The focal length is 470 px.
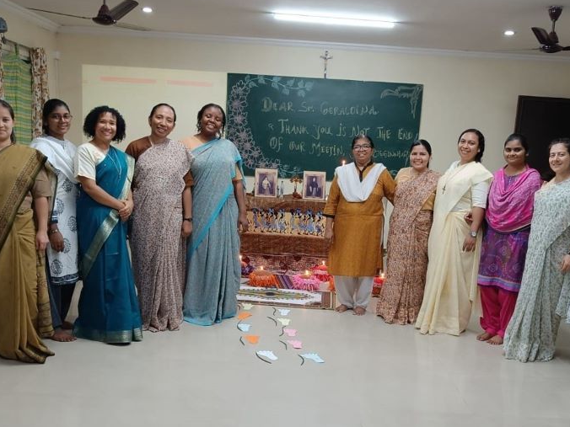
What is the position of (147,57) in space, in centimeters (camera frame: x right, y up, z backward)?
(-173, 196, -597)

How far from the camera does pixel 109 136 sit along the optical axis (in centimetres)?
286

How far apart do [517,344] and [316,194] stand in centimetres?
238

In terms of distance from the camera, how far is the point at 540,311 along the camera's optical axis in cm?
296

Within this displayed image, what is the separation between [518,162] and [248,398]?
226 centimetres

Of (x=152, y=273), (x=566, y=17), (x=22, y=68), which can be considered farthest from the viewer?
(x=22, y=68)

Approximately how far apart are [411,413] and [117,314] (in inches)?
70.0

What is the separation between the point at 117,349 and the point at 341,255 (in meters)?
1.69

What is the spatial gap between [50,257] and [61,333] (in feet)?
1.64

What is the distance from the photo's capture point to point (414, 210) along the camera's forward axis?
3.40m

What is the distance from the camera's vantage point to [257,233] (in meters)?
4.71

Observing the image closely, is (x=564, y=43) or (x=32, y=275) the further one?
(x=564, y=43)

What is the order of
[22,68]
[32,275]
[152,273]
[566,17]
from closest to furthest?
[32,275] < [152,273] < [566,17] < [22,68]

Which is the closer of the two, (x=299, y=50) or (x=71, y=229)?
(x=71, y=229)

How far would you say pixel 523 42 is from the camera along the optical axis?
5.35 m

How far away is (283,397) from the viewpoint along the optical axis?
239cm

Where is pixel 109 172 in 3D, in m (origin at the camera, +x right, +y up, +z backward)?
(-1.05, 0.25, -2.85)

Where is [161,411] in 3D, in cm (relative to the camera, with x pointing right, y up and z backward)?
(-57, -92, -222)

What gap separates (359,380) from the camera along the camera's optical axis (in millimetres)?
2604

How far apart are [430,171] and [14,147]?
269 cm

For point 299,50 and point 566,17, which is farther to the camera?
point 299,50

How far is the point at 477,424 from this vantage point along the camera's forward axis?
2.23 meters

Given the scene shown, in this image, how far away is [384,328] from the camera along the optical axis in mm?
3432
